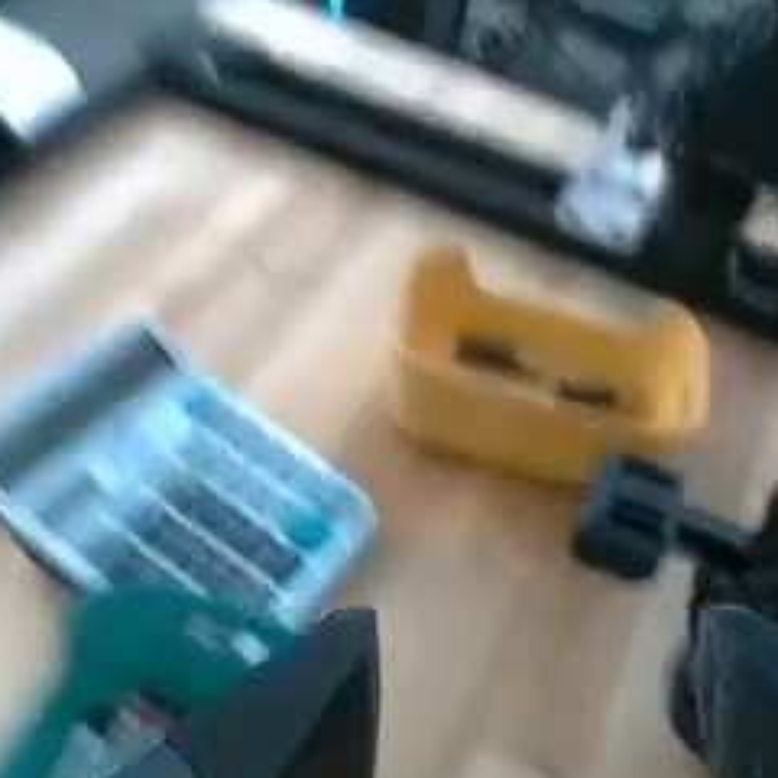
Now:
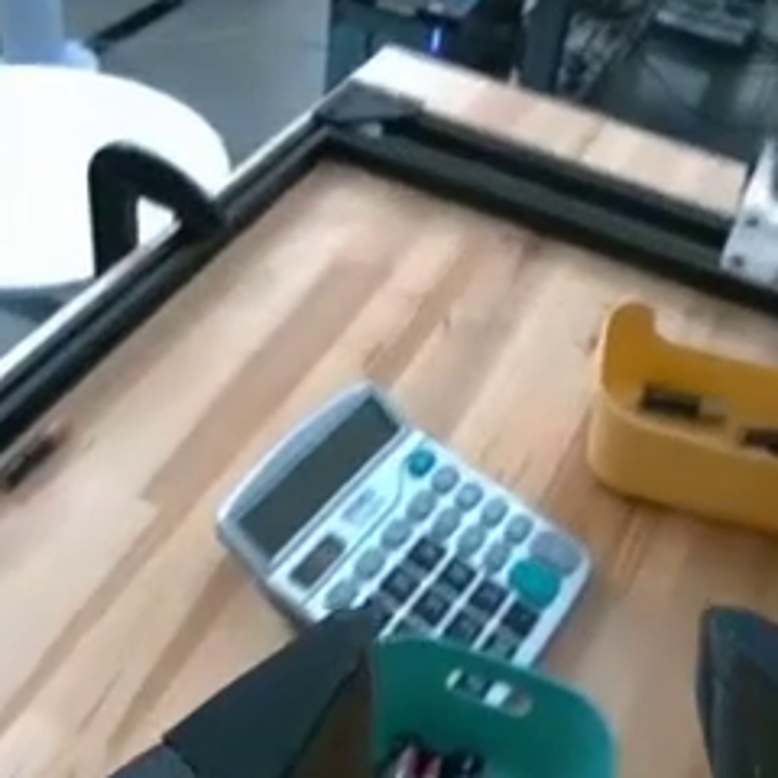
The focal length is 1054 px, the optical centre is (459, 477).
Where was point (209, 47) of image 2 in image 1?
[110, 3]
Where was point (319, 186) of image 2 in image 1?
[144, 124]
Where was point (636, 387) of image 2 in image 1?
[449, 338]
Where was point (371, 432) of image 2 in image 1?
[146, 373]
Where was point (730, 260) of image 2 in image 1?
[565, 214]
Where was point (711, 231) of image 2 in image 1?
[551, 185]
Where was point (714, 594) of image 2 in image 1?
[506, 551]
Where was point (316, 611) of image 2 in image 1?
[54, 551]
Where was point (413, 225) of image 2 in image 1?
[241, 168]
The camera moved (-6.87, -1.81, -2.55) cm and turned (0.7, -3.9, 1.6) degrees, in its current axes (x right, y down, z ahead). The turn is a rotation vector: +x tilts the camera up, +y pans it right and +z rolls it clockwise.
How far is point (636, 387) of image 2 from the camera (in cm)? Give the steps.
Match in image 1: (449, 338)
Lens distortion: small
With the camera's turn undone = (449, 338) rotated by (-0.7, 3.9, -1.6) degrees = (517, 350)
Disparity in x = 517 − 636 = -119 px
Pixels from centre = 517 − 459 = 58 px
Depth = (focal length × move right − pixels from centre × move ahead) ÷ disparity = (1054 × (-6.87) − 58 × (-2.55)) ÷ (-119) = (-7240.98 − (-147.9)) ÷ (-119) = -7093.08 ÷ (-119) = 59.6 cm
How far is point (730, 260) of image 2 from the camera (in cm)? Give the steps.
Match in image 1: (565, 214)
Lens distortion: small
With the camera's turn undone = (565, 214) rotated by (-0.7, 3.9, -1.6) degrees = (630, 221)
Disparity in x = 630 − 730 = -100 px
Pixels from centre = 630 − 459 = 171 px
Depth = (focal length × move right − pixels from centre × move ahead) ÷ disparity = (1054 × (-6.87) − 171 × (-2.55)) ÷ (-100) = (-7240.98 − (-436.05)) ÷ (-100) = -6804.93 ÷ (-100) = 68.0 cm
